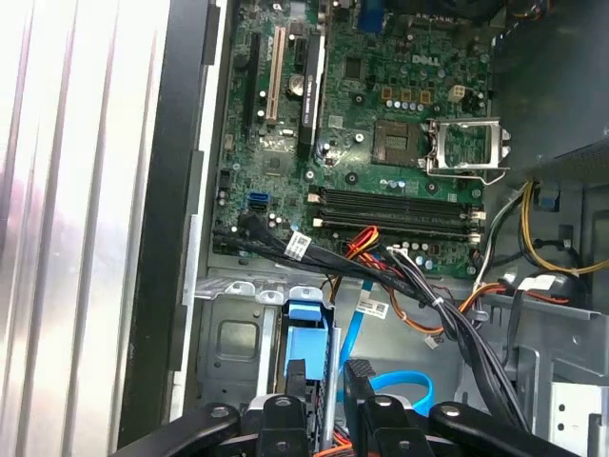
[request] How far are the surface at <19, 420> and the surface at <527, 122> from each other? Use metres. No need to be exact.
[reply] 0.51
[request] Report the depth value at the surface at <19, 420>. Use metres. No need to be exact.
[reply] 0.34
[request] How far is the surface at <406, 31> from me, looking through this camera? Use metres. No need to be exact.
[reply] 0.36
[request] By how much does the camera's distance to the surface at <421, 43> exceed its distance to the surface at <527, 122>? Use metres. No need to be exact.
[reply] 0.05
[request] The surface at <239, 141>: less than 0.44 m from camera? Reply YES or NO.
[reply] YES
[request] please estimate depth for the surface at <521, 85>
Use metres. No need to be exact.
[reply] 0.32
